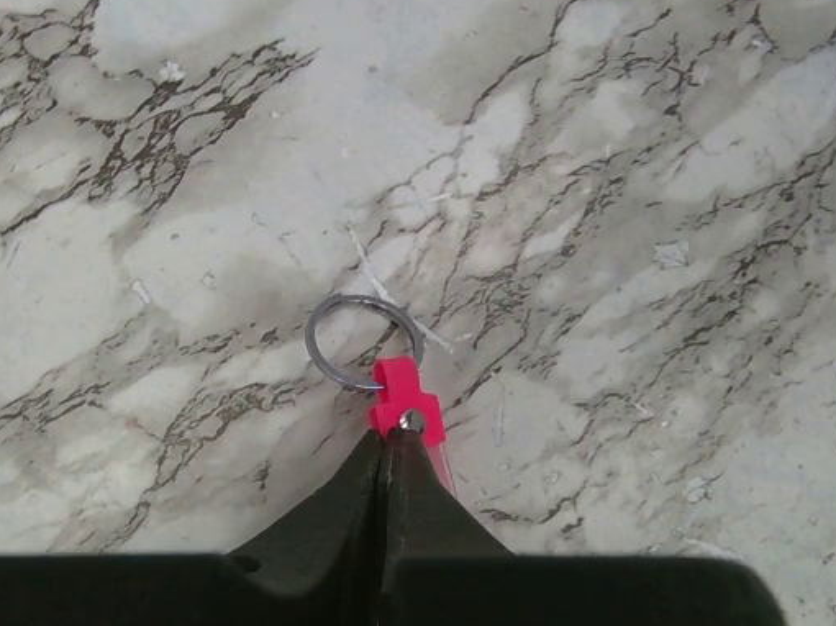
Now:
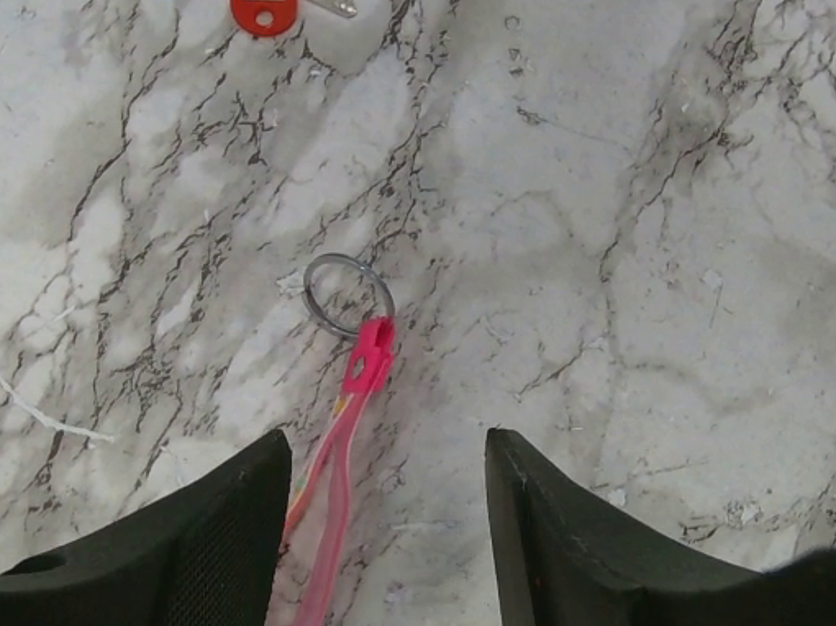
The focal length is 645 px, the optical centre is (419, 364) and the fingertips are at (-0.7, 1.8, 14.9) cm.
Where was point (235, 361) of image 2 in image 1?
[590, 312]
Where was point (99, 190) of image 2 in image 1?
[511, 82]
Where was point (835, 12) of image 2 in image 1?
out of view
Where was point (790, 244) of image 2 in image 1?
out of view
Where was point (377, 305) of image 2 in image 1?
[742, 309]
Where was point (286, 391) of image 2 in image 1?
[629, 362]
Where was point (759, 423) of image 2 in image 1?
out of view
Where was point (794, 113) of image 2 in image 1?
out of view
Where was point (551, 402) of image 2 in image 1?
out of view
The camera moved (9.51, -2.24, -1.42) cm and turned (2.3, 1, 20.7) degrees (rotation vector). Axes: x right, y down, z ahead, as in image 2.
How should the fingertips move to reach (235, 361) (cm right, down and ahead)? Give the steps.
In image 1: (590, 312)
Lens distortion: small
With the camera's turn undone = (590, 312) rotated by (-2.3, -1, -20.7) degrees = (553, 283)
Parallax in x = 553 - 235 = 318 px
Pixels from centre = 553 - 419 = 134 px
Depth = (focal length * move right - pixels from centre * move ahead) / parallax = (645 * 9.51 - 134 * (-1.42)) / 318 = (6133.95 - (-190.28)) / 318 = 6324.23 / 318 = 19.9 cm
Right of the camera = (x - centre x) * depth / focal length = (235 - 419) * 19.9 / 645 = -5.7 cm
Down from the camera = (y - centre y) * depth / focal length = (361 - 364) * 19.9 / 645 = -0.1 cm
Offset = (right, down, depth) - fingertips = (-5.7, -0.1, 19.9) - (-0.7, 1.8, 14.9) = (-5.0, -1.9, 5.0) cm
Between the fingers? no
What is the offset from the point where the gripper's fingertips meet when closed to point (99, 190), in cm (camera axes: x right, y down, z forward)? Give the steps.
In image 1: (511, 82)
Lens distortion: small
With the camera's turn undone = (511, 82) rotated by (-2.3, -1, -20.7) degrees = (399, 100)
Parallax in x = 399 - 99 = 300 px
Pixels from centre = 399 - 419 = -20 px
Depth = (focal length * move right - pixels from centre * move ahead) / parallax = (645 * 9.51 - (-20) * (-1.42)) / 300 = (6133.95 - 28.4) / 300 = 6105.55 / 300 = 20.4 cm
Right of the camera = (x - centre x) * depth / focal length = (99 - 419) * 20.4 / 645 = -10.1 cm
Down from the camera = (y - centre y) * depth / focal length = (190 - 364) * 20.4 / 645 = -5.5 cm
Offset = (right, down, depth) - fingertips = (-10.1, -5.5, 20.4) - (-0.7, 1.8, 14.9) = (-9.4, -7.3, 5.5) cm
Between the fingers? no
